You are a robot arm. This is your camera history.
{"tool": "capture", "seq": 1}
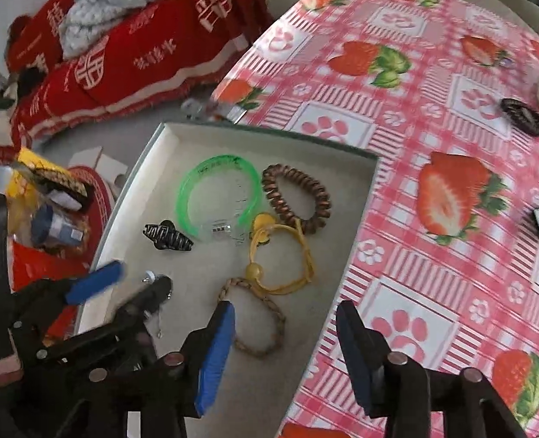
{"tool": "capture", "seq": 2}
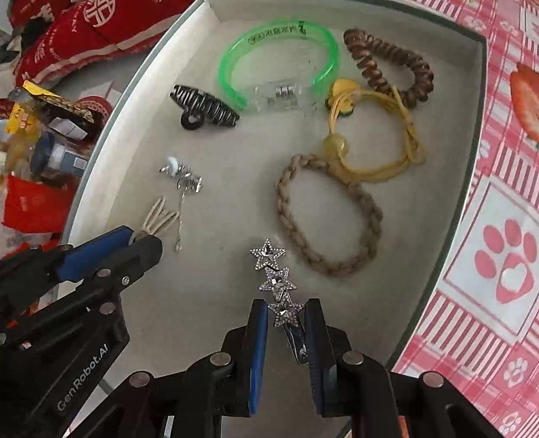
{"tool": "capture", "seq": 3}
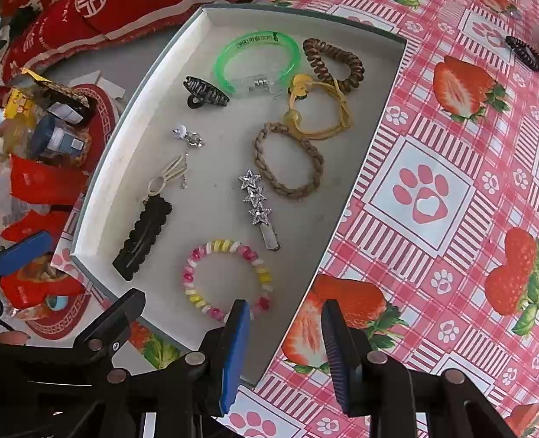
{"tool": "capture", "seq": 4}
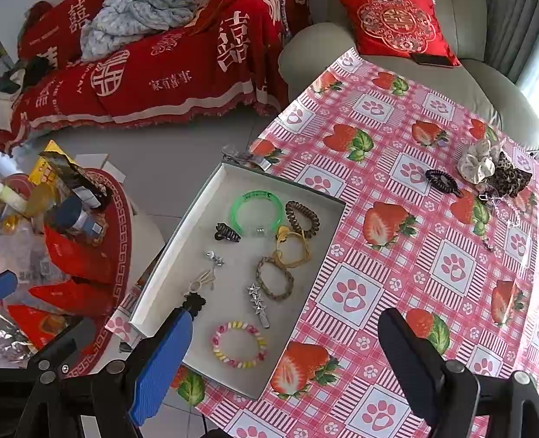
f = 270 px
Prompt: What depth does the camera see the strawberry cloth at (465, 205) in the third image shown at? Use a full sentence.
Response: The z-distance from the camera to the strawberry cloth at (465, 205) in the third image shown is 0.166 m.

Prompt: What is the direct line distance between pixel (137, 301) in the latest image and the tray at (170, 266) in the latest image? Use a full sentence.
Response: The tray at (170, 266) in the latest image lies at a distance from pixel (137, 301) in the latest image of about 0.076 m.

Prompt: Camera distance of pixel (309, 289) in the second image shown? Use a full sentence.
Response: Pixel (309, 289) in the second image shown lies at roughly 0.124 m from the camera.

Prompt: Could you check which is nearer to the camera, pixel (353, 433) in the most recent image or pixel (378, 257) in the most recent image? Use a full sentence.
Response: When pixel (353, 433) in the most recent image and pixel (378, 257) in the most recent image are compared by distance to the camera, the closer is pixel (353, 433) in the most recent image.

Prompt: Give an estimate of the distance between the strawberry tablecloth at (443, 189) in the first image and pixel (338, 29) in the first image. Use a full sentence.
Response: The segment joining the strawberry tablecloth at (443, 189) in the first image and pixel (338, 29) in the first image has a length of 0.249 m.

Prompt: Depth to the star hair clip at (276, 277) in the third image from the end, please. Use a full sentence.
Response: From the lens, the star hair clip at (276, 277) in the third image from the end is about 0.126 m away.

